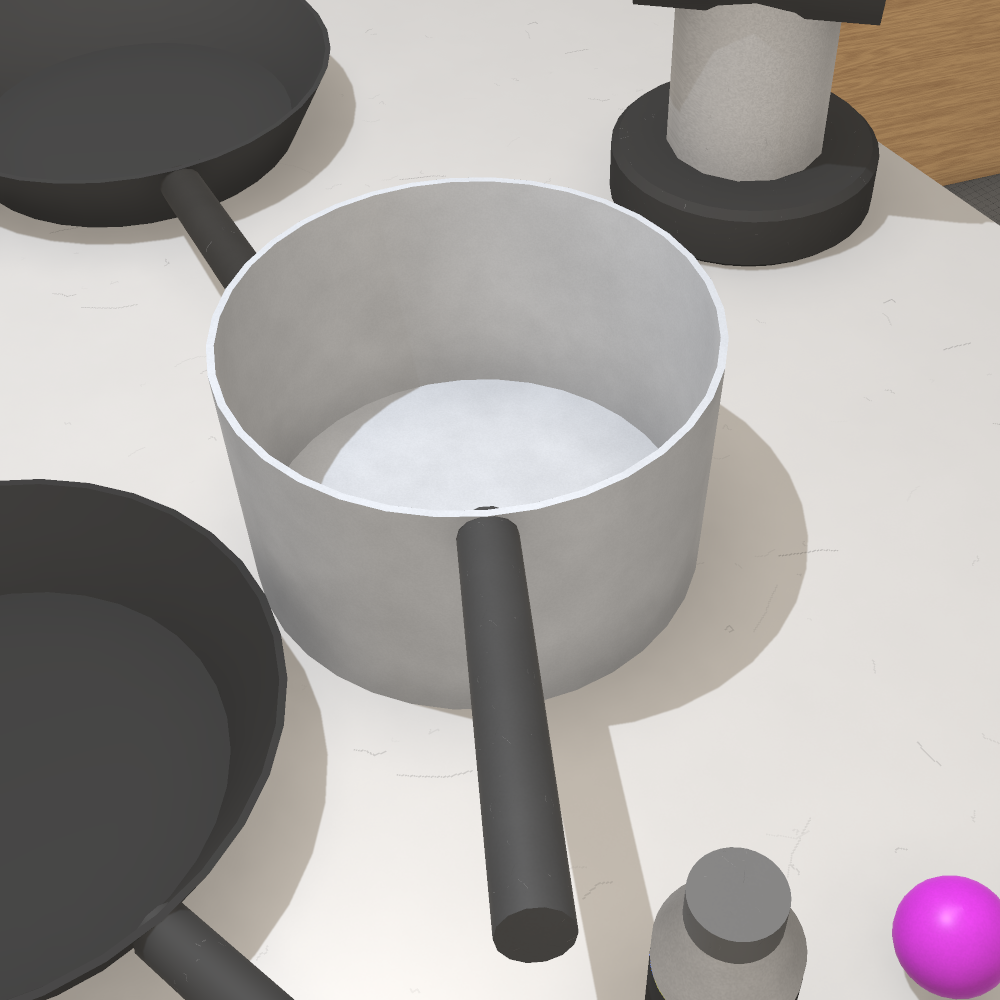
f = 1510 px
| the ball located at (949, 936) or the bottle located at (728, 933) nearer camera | The bottle |
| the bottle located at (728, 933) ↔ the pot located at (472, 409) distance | 34.1 centimetres |
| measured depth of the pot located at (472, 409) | 71.0 centimetres |
